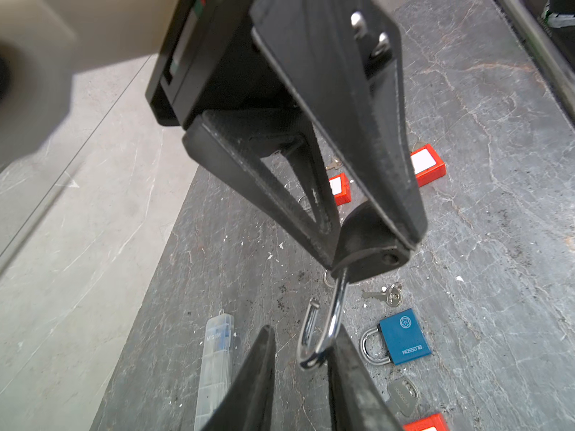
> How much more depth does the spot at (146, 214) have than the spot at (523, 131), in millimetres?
347 millimetres
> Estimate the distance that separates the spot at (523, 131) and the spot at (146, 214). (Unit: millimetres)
692 millimetres
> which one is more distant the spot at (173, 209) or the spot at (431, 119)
the spot at (173, 209)
